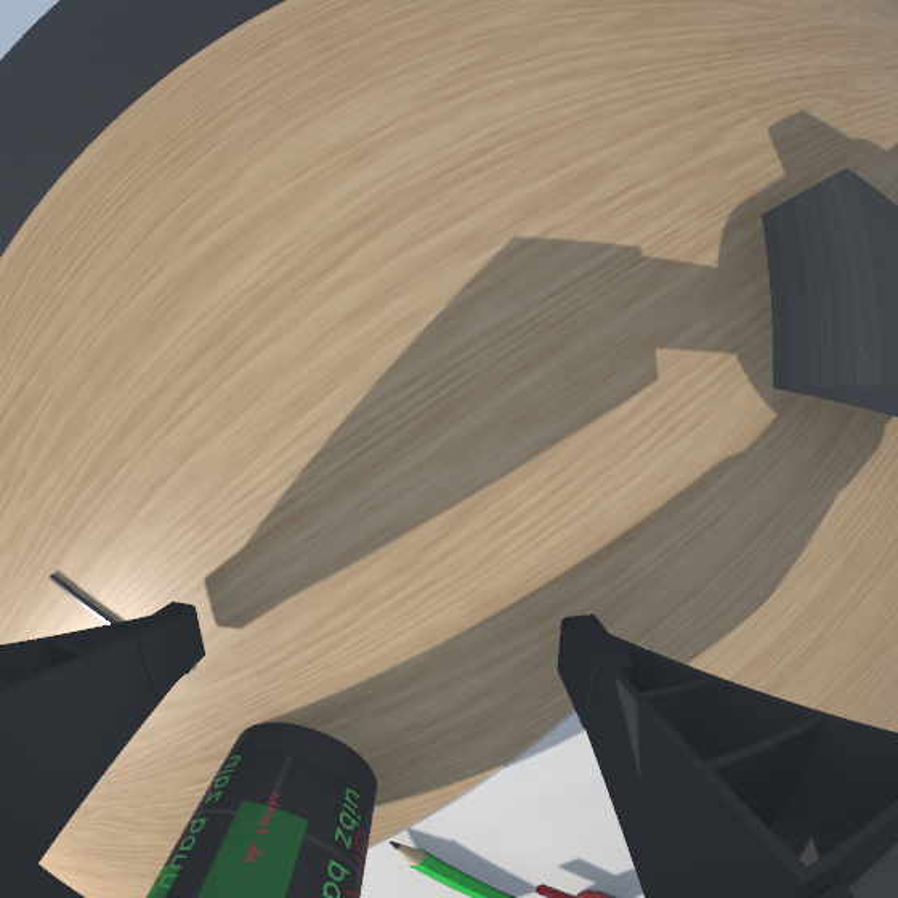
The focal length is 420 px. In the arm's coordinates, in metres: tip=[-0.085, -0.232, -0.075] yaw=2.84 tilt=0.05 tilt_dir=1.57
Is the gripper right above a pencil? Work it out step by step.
Pencil: at (446, 873)
Where the gripper would land: (370, 634)
Offset right in the image ≈ 0.019 m
Offset up in the image ≈ -0.129 m
Image right, in the arm's axes = (cos(yaw), sin(yaw)) = (cos(2.84), sin(2.84)) = (-0.955, 0.297)
Image up, in the arm's axes = (-sin(yaw), cos(yaw)) = (-0.297, -0.955)
Move = offset right * image right + offset up * image up = 0.019 * (-0.955, 0.297) + (-0.129) * (-0.297, -0.955) = (0.020, 0.129) m
New position = tip + move = (-0.085, -0.232) + (0.020, 0.129) = (-0.065, -0.103) m
Length of the move = sqrt(0.020^2 + 0.129^2) = 0.131 m
Lined up (within 0.02 m)? 0.131 >= 0.02, so no
